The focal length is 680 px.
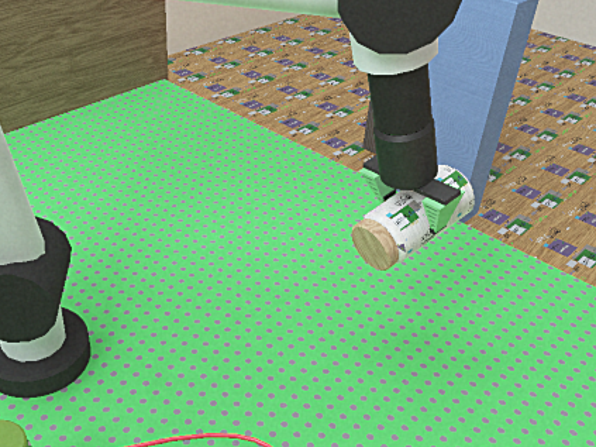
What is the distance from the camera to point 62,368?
2.384 feet

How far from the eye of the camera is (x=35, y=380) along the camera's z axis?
2.334 ft

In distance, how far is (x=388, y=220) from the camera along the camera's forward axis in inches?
26.74

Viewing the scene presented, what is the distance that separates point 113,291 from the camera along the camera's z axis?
88.6 cm

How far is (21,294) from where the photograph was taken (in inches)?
25.68

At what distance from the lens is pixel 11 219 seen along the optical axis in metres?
0.632

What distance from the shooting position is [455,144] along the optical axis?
8.554ft

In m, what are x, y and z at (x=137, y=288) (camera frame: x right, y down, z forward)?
(-0.218, 0.088, 0.895)

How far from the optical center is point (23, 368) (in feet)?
2.356
